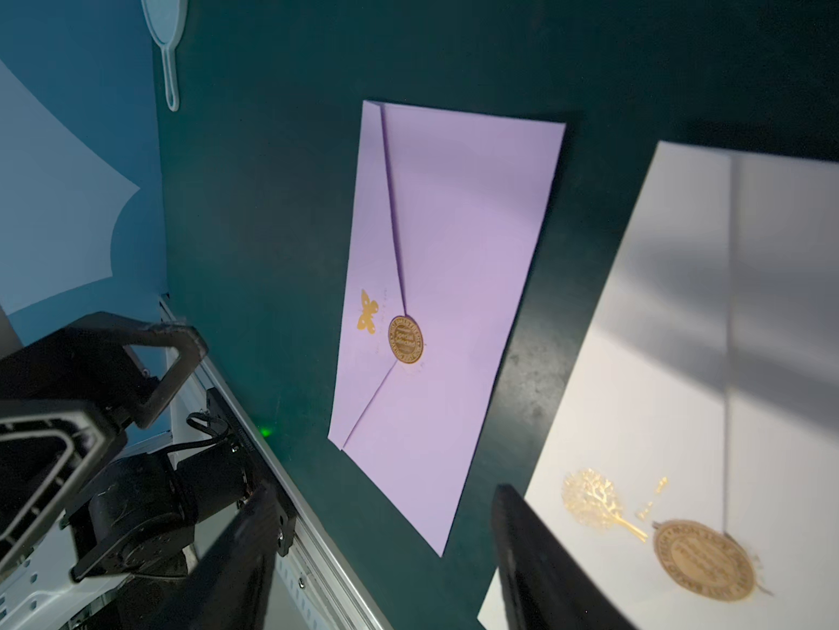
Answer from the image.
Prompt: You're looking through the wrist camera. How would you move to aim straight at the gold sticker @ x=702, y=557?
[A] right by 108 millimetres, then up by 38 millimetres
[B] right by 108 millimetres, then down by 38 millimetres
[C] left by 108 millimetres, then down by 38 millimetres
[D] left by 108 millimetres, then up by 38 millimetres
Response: [B] right by 108 millimetres, then down by 38 millimetres

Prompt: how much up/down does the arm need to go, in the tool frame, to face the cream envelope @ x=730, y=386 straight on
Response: Up by 18 millimetres.

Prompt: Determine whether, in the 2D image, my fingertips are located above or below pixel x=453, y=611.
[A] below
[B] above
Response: [B] above

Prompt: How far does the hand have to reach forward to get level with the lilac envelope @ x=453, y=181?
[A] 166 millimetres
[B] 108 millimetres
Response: [B] 108 millimetres

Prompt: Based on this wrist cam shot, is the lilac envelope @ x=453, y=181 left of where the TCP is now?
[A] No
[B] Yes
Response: [A] No

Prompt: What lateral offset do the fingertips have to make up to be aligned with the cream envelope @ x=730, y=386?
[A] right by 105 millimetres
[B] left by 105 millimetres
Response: [A] right by 105 millimetres

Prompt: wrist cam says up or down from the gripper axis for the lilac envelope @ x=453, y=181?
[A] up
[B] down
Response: [A] up

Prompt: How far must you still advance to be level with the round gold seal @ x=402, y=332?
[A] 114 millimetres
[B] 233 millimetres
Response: [A] 114 millimetres

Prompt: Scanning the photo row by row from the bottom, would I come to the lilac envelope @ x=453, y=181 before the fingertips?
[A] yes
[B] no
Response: [B] no

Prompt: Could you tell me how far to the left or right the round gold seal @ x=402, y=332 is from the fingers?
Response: Right by 13 millimetres.

